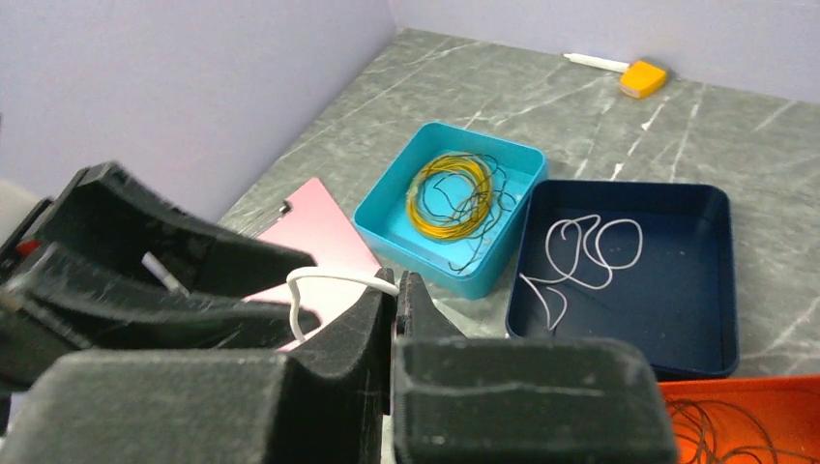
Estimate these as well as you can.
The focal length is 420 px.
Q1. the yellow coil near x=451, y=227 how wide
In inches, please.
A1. A grasp on the yellow coil near x=451, y=227 requires a jaw opening of about 4.5 inches.

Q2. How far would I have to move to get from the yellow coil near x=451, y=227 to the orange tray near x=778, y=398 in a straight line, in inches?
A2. The estimated distance from the orange tray near x=778, y=398 to the yellow coil near x=451, y=227 is 13.5 inches.

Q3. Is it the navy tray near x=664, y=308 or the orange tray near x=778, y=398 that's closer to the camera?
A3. Weighing the navy tray near x=664, y=308 against the orange tray near x=778, y=398 for camera distance, the nearer is the orange tray.

